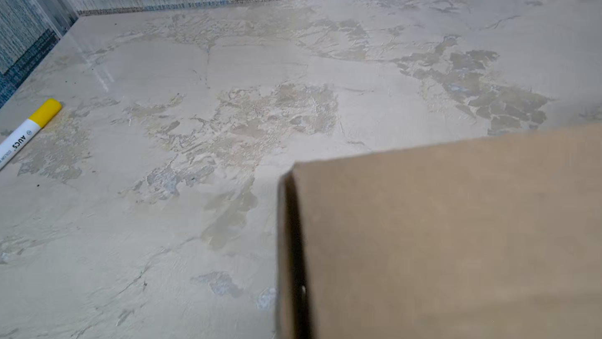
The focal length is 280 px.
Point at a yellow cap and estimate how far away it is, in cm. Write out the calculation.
Location: (48, 110)
Opposite edges: (35, 122), (56, 101)
Size in pixels = sqrt((56 - 35)^2 + (122 - 101)^2) = 30 px
Physical size ≈ 3.3 cm
Distance = focal length * physical size / size in pixels = 280 * 3.3 / 30 = 30.8 cm
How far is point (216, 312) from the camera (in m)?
0.205
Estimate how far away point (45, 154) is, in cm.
30.6
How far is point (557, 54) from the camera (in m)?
0.344
